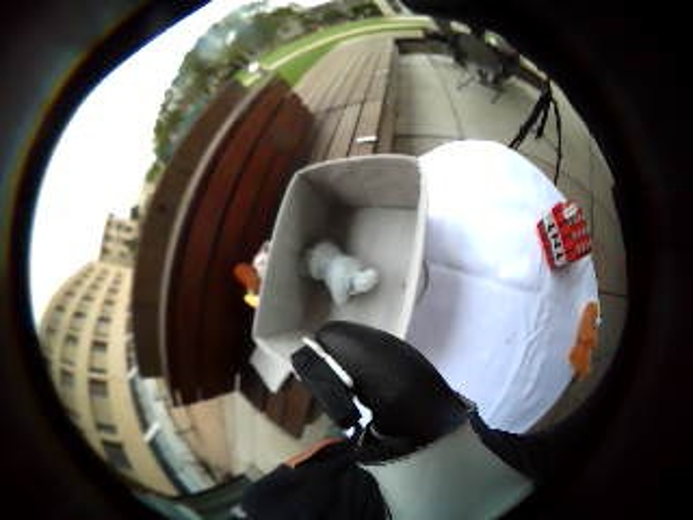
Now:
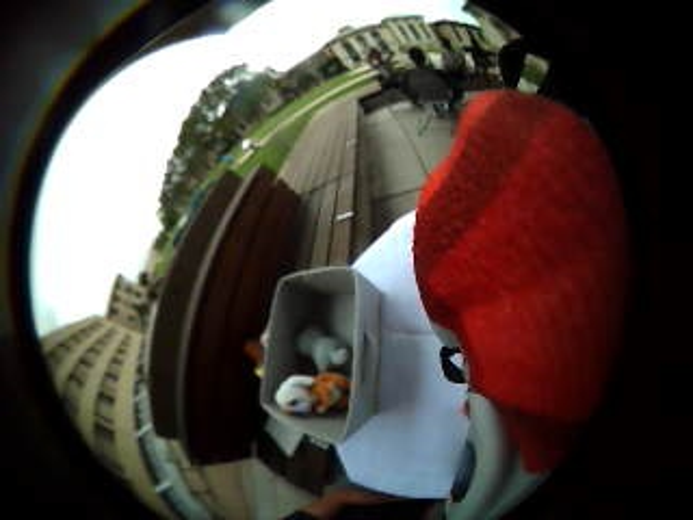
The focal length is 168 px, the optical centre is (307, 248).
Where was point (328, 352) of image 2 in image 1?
[350, 272]
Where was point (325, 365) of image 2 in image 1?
[344, 289]
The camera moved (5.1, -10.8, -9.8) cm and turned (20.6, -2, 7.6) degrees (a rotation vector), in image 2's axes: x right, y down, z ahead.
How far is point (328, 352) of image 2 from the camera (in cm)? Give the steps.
Match in image 1: (350, 272)
Lens distortion: too large to triangulate
Estimated depth ≈ 35.2 cm
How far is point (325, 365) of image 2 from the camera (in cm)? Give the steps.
Match in image 1: (344, 289)
Lens distortion: too large to triangulate
Estimated depth ≈ 34.6 cm
